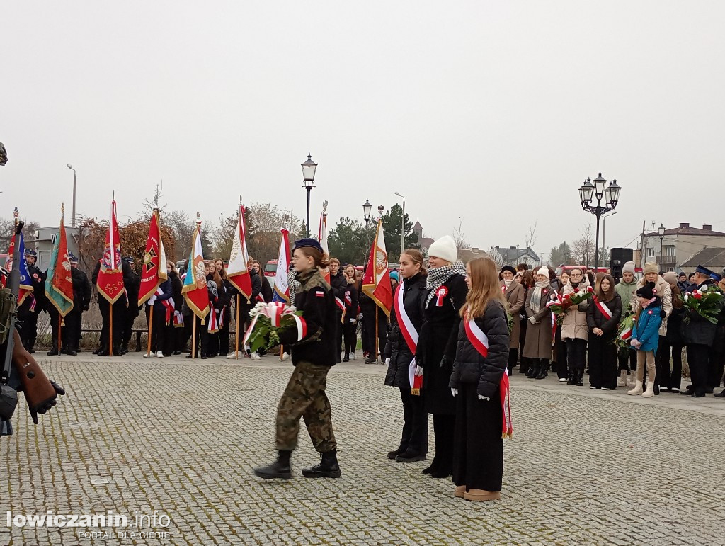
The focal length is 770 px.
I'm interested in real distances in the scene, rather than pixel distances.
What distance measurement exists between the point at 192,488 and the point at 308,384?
4.24 ft

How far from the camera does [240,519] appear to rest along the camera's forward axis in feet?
18.5

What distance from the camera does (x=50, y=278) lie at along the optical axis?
1677cm

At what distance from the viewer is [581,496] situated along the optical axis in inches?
254

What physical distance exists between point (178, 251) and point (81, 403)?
4367 centimetres

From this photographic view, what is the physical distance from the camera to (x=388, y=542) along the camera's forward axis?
17.1ft

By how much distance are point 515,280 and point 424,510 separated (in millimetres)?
10384

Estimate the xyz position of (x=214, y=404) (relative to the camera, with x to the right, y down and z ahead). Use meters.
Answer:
(-2.09, 1.85, 10.84)

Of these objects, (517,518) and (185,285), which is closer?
(517,518)

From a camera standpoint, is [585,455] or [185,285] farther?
[185,285]

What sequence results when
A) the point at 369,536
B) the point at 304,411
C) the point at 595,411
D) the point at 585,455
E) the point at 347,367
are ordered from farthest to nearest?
the point at 347,367
the point at 595,411
the point at 585,455
the point at 304,411
the point at 369,536

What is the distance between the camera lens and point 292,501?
6.15 meters

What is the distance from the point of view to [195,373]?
14336 millimetres

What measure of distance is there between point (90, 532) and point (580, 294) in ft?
34.3

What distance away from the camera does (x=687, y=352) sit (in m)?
13.3

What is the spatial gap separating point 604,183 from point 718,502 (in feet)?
58.7

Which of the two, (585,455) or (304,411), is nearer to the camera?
(304,411)

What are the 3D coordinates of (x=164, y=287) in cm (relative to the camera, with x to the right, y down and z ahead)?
(-445, 32, 1733)

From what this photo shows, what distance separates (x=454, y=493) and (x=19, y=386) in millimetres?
3984

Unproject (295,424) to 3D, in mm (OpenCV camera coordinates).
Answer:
(-582, 1318, 6699)

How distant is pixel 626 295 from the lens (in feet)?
47.8

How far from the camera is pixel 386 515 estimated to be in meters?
5.84

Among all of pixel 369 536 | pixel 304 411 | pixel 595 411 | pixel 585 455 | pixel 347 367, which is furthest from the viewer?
pixel 347 367
